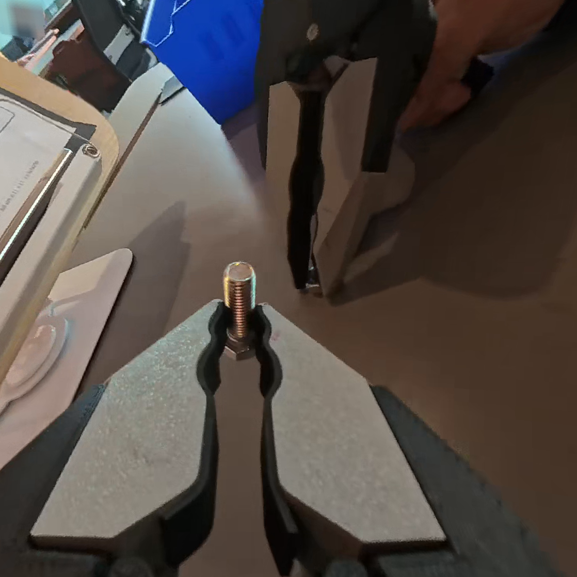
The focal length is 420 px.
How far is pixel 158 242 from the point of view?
369 millimetres

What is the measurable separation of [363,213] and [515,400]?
0.320ft

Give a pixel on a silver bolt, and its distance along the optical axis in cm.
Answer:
(239,300), 12.9 cm

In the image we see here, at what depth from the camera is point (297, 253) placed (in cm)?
22.6

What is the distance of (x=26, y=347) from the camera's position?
354 millimetres

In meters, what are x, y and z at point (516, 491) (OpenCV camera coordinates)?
(0.071, 0.065, 0.133)

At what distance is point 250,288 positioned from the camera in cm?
12.8

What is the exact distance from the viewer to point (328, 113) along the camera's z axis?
7.70 inches

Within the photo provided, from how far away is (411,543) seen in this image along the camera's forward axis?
6.2 centimetres

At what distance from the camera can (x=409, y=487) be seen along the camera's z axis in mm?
71

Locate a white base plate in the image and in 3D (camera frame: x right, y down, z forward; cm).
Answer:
[94, 294], at (-17.9, 0.7, 36.3)

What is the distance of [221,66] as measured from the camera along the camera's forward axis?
407 millimetres

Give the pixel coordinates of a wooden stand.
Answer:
(103, 149)

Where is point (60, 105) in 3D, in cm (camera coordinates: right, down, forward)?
(-18.3, -14.3, 33.4)

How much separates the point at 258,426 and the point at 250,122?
316mm

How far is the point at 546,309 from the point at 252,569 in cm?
15.1

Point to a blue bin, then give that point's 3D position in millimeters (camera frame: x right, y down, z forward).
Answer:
(217, 11), at (-63, -224, 373)
